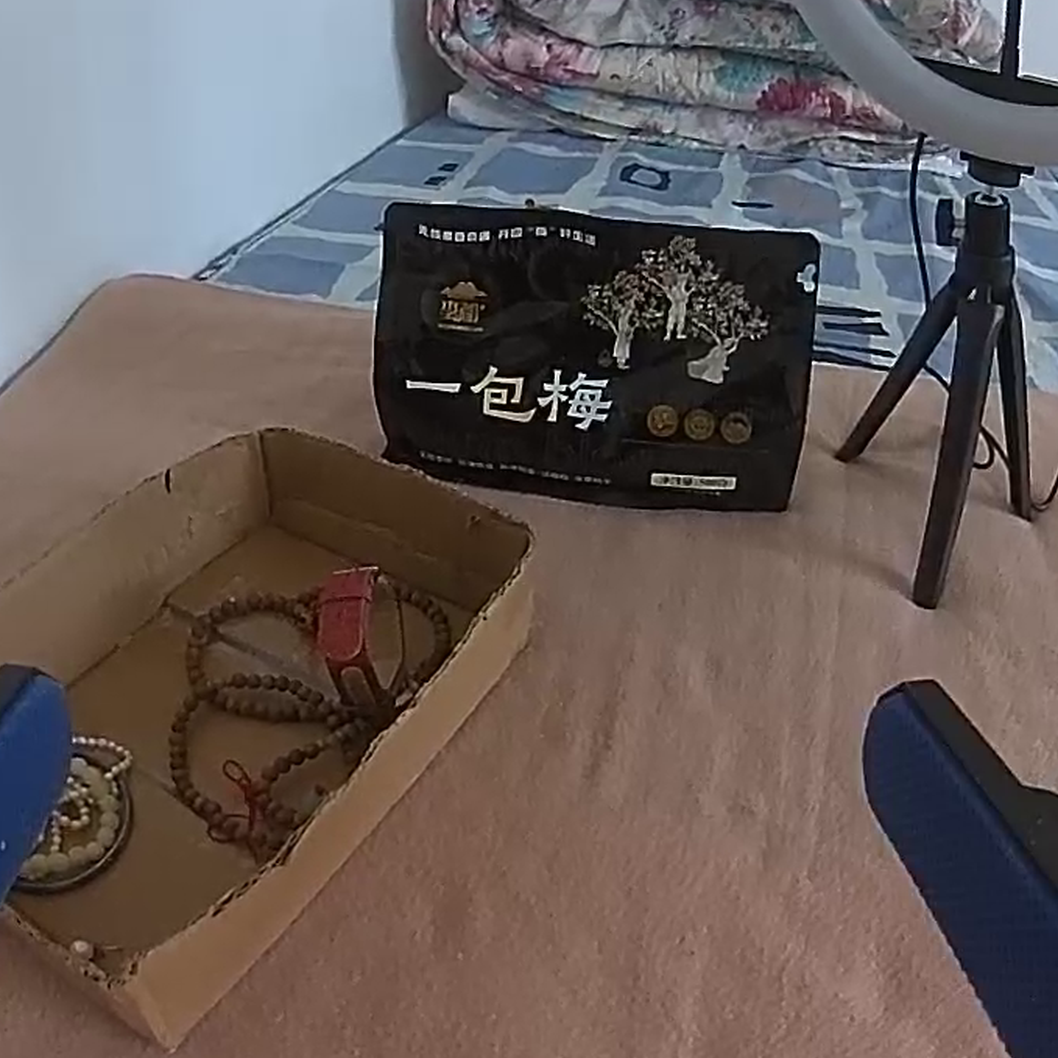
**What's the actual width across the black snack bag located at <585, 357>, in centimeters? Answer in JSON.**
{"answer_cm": 15.2}

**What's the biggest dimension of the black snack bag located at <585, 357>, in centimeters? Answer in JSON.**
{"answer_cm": 23.4}

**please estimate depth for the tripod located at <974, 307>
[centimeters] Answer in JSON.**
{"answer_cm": 42.9}

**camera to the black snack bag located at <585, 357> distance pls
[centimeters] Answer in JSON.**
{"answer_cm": 51.1}

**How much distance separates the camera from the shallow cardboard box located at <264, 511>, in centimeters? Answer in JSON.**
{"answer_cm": 49.2}

